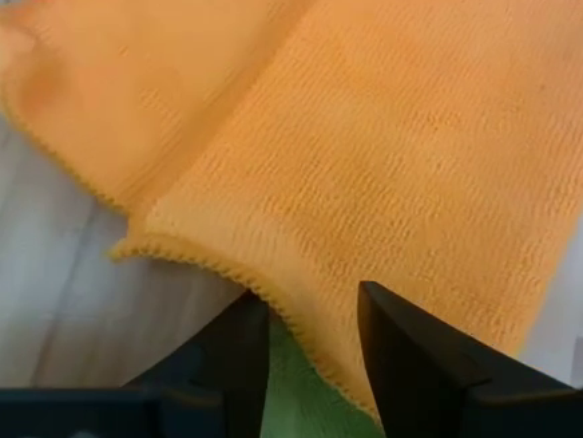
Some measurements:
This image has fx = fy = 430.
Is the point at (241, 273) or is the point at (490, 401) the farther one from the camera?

The point at (241, 273) is the more distant one.

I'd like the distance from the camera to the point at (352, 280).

0.120 m from the camera.

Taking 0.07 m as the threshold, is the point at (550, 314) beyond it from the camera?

yes

